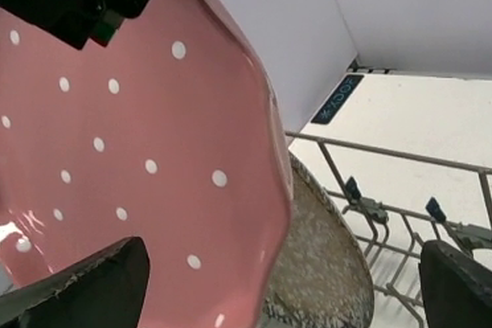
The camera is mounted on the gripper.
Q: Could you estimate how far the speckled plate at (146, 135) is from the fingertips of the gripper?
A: 3.5 in
